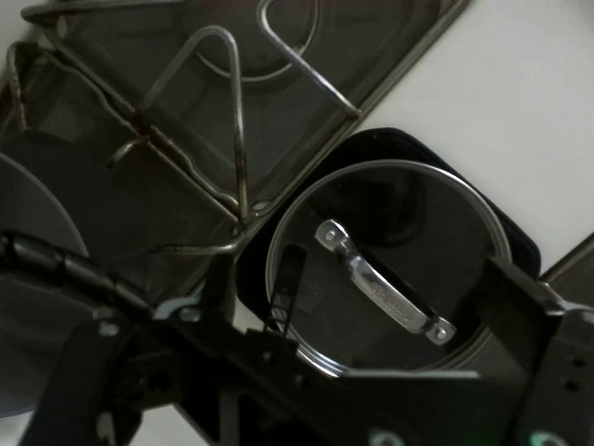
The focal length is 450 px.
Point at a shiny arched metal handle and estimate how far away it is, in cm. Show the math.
Location: (420, 323)
Opposite edges: (317, 227), (445, 343)
Span in pixels = sqrt((445 - 317)^2 + (343 - 227)^2) = 173 px
True span ≈ 11.7 cm
Depth = focal length * true span / span in pixels = 450 * 11.7 / 173 = 30.4 cm
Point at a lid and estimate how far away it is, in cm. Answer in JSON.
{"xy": [420, 223], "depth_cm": 31.3}
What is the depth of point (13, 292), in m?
0.34
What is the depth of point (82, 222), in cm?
24.1
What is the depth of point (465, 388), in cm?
9.3
